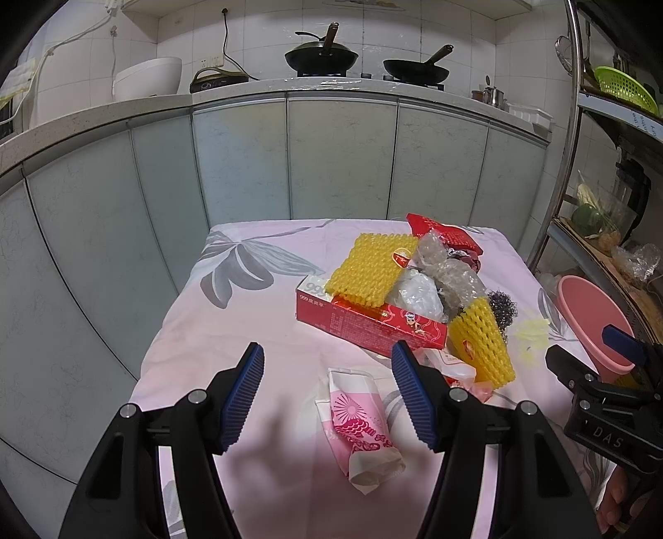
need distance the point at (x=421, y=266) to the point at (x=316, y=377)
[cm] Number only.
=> 16.0
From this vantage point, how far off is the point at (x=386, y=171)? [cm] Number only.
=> 90.1
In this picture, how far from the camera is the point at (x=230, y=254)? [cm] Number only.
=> 32.8
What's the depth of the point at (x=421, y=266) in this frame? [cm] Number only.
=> 26.8
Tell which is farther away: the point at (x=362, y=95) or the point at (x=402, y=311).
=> point at (x=362, y=95)
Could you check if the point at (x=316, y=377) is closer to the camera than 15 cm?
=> No
